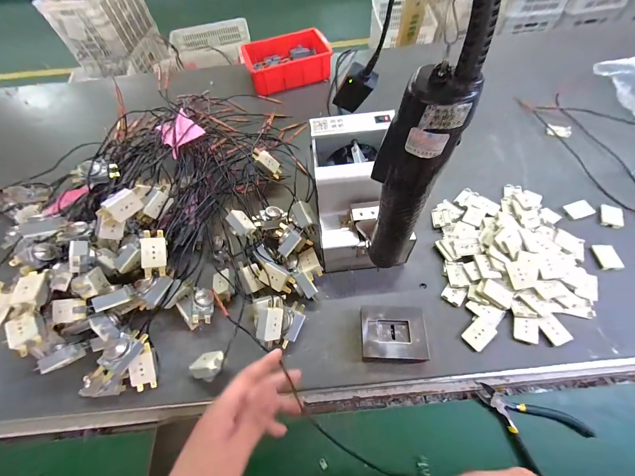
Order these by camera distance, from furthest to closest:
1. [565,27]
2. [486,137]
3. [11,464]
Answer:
[565,27]
[486,137]
[11,464]

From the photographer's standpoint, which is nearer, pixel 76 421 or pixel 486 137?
pixel 76 421

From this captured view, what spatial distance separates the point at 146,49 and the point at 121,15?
0.608ft

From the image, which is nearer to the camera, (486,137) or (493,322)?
(493,322)

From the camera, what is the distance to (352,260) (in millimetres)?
386

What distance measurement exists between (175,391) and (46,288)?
0.666 feet

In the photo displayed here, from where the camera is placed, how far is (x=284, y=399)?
294mm

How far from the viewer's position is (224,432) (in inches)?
9.33

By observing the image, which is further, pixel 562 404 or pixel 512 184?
pixel 512 184

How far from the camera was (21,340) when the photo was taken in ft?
1.01

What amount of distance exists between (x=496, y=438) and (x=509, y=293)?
0.18 m

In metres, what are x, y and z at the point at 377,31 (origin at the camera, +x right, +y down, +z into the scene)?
(0.389, -1.333, 1.755)

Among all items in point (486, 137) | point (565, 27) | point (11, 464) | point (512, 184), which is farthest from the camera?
point (565, 27)

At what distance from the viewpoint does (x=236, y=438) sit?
23.5 cm

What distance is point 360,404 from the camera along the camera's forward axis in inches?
14.50

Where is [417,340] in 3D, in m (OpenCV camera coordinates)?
(0.125, 0.129, 0.340)

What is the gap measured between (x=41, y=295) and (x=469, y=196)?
0.63 m

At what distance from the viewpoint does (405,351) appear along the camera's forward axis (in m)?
0.33

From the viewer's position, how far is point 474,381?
1.175 ft

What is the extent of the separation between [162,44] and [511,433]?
245.5 centimetres

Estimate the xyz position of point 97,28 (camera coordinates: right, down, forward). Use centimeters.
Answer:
(-121.1, -115.3, 149.9)

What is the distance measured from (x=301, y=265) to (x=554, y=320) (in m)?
0.34

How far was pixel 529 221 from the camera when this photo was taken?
16.29 inches
